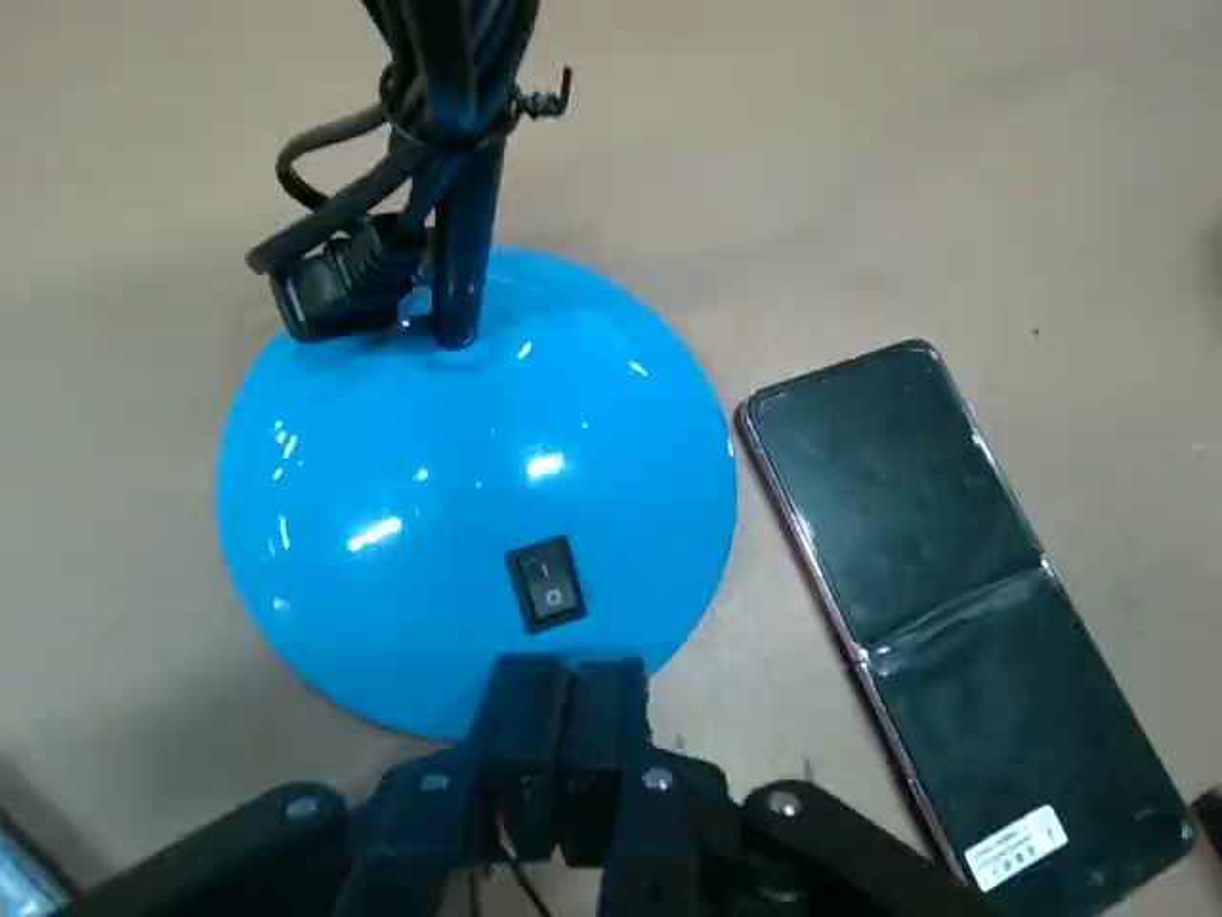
**Question:** hey, in this photo is the small black switch on the left or right side of the black phone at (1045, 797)?
**Answer:** left

**Question:** Can you confirm whether the small black switch is wider than 1.4 inches? (yes/no)
**Answer:** no

**Question:** The small black switch won't move. To reach it, does the black phone go up or down in the image?
**Answer:** up

